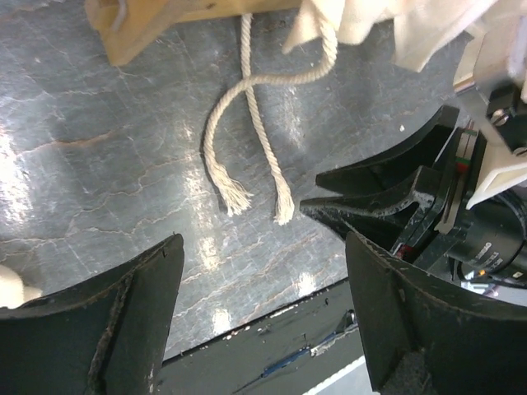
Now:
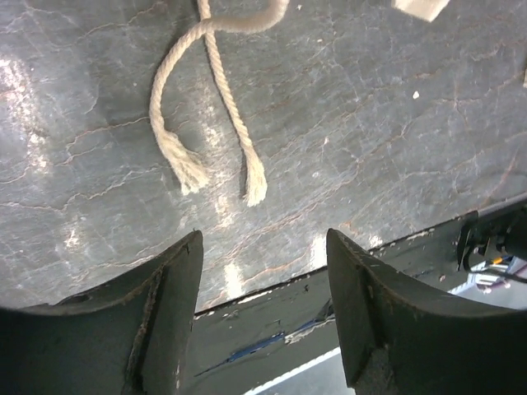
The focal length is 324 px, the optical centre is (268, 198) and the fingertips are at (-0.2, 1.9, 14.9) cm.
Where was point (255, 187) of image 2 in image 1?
[285, 208]
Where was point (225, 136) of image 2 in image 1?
[259, 166]
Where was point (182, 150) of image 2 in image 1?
[228, 178]
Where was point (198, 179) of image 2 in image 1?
[240, 203]
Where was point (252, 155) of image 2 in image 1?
[282, 181]
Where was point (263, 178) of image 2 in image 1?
[290, 200]
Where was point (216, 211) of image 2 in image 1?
[252, 231]
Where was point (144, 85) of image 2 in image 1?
[199, 127]
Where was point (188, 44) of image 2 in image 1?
[234, 94]
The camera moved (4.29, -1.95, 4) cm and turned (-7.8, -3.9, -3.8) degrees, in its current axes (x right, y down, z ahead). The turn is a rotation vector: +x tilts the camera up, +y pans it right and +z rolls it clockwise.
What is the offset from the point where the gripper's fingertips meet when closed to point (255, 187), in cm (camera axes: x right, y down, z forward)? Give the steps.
In image 1: (285, 208)
Lens distortion: small
With the camera's turn undone = (285, 208) rotated by (7.8, 3.9, 3.8) degrees = (308, 166)
Parallax in x = 308 - 255 = 53 px
Pixels from centre = 308 - 268 = 40 px
Depth = (focal length × move right - pixels from centre × move ahead) / parallax = (324 × 4.29 - 40 × 4) / 53 = (1389.96 - 160) / 53 = 1229.96 / 53 = 23.2 cm
Right of the camera = (x - centre x) × depth / focal length = (255 - 268) × 23.2 / 324 = -0.9 cm
Down from the camera = (y - centre y) × depth / focal length = (187 - 198) × 23.2 / 324 = -0.8 cm
Offset = (right, down, depth) - fingertips = (-0.9, -0.8, 23.2) - (-0.2, 1.9, 14.9) = (-0.7, -2.7, 8.3) cm
Between the fingers? no
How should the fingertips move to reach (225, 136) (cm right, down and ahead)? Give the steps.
In image 1: (259, 166)
Lens distortion: small
With the camera's turn undone = (259, 166) rotated by (7.8, 3.9, 3.8) degrees = (285, 121)
Parallax in x = 285 - 225 = 60 px
Pixels from centre = 285 - 268 = 17 px
Depth = (focal length × move right - pixels from centre × move ahead) / parallax = (324 × 4.29 - 17 × 4) / 60 = (1389.96 - 68) / 60 = 1321.96 / 60 = 22.0 cm
Right of the camera = (x - centre x) × depth / focal length = (225 - 268) × 22.0 / 324 = -2.9 cm
Down from the camera = (y - centre y) × depth / focal length = (136 - 198) × 22.0 / 324 = -4.2 cm
Offset = (right, down, depth) - fingertips = (-2.9, -4.2, 22.0) - (-0.2, 1.9, 14.9) = (-2.7, -6.1, 7.1) cm
Between the fingers? no
